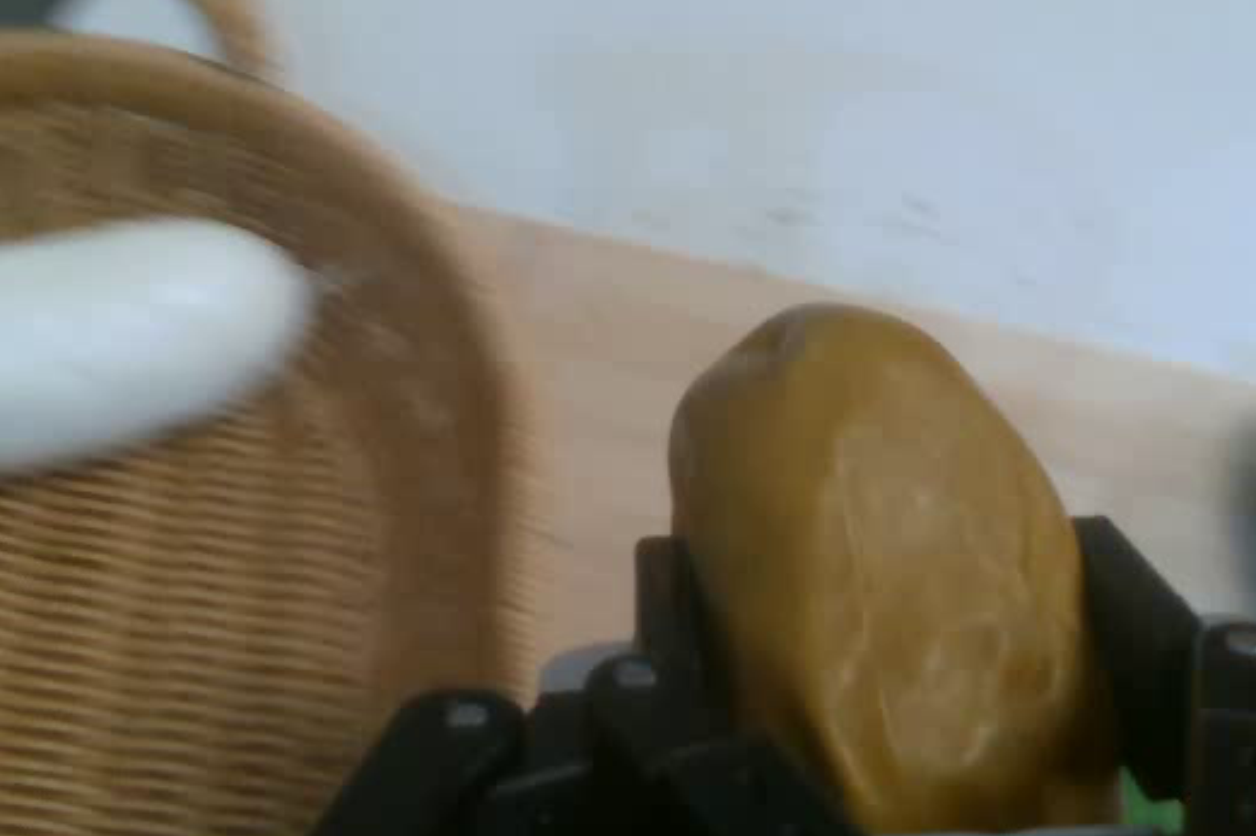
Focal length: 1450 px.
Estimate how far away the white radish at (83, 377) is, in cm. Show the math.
True size ≈ 6.1 cm
Endpoints: (61, 233), (96, 456)
Apparent size = √((96 - 61)² + (456 - 233)²) = 226 px
Depth = focal length × true size / apparent size = 1450 × 6.1 / 226 = 39.1 cm
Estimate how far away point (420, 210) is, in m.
0.390
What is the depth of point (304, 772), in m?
0.371
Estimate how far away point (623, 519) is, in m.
0.425
